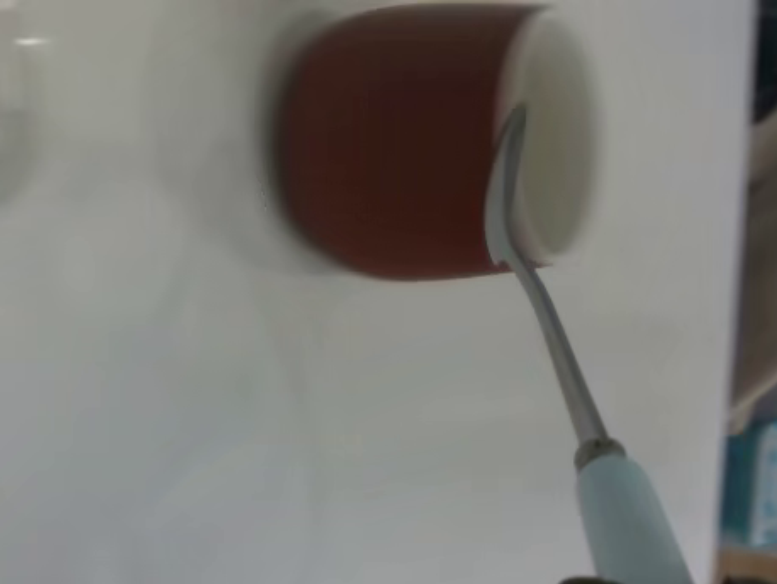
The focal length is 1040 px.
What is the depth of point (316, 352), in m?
0.393
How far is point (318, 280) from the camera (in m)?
0.389
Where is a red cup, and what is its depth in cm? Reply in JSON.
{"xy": [399, 97], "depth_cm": 32.2}
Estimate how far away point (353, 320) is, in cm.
41.0
